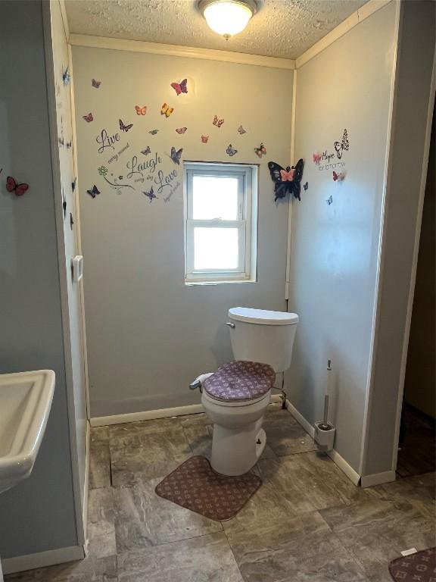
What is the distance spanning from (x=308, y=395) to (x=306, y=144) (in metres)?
1.59

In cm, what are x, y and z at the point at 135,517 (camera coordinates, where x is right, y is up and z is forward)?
(-38, -105, 179)

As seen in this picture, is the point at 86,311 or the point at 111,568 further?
the point at 86,311

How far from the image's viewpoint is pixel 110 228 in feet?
7.77

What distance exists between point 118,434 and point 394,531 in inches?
63.2

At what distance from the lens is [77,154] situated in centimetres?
224

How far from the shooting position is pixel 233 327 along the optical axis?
7.98ft

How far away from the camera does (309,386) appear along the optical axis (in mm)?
2498

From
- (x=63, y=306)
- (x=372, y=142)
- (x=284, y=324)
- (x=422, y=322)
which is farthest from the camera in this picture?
(x=422, y=322)

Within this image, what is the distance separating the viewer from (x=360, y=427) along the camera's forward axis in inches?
78.7

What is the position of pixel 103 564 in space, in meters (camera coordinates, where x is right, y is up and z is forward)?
(-0.46, -1.09, 1.55)

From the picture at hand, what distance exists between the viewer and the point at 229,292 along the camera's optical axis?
8.71 ft

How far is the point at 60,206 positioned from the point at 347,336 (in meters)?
1.54

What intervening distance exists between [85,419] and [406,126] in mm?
2326

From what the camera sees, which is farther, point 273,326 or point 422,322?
point 422,322

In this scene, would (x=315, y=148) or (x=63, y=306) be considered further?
(x=315, y=148)

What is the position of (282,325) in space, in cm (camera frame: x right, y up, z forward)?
(38, -20, 228)

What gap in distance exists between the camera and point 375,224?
72.4 inches

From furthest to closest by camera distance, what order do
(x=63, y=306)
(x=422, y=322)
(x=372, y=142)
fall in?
(x=422, y=322) → (x=372, y=142) → (x=63, y=306)

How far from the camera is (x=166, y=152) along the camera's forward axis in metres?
2.38

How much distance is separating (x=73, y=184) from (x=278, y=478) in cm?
192

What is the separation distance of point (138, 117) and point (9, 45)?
3.48 ft

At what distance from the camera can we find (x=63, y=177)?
5.08 ft
